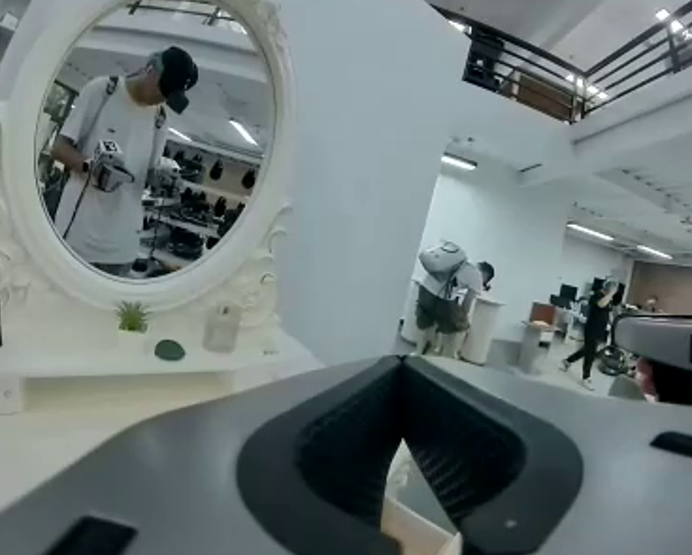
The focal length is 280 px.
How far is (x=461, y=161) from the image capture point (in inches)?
112.14

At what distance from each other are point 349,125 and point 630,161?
279.1 cm

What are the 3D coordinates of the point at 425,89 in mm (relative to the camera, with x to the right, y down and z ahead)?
(269, -677, 853)

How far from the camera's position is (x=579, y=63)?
2.728 m

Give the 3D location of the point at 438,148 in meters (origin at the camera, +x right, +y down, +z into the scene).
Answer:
(0.325, -0.463, 0.911)

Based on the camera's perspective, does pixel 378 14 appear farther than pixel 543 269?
No

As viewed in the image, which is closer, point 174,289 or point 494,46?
point 174,289

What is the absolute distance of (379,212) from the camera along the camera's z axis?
0.923m

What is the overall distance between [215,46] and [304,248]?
0.595 m

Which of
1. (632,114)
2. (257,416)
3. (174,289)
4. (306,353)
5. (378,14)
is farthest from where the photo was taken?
(632,114)

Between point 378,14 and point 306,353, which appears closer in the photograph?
point 306,353

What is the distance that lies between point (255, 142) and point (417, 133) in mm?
574

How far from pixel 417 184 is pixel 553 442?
3.180ft

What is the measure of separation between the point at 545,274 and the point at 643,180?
1.882 metres

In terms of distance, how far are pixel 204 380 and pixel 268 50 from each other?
2.338ft

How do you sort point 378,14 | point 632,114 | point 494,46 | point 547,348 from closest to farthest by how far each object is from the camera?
point 378,14
point 632,114
point 494,46
point 547,348

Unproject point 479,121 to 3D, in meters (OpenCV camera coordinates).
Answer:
(1.276, -1.496, 2.269)

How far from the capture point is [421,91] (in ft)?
2.800

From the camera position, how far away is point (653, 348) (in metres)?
0.121

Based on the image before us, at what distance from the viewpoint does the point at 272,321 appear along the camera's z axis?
74.2 cm

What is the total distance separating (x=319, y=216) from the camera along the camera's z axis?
88.8cm

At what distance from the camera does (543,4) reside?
2406 millimetres

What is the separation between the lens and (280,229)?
666 mm
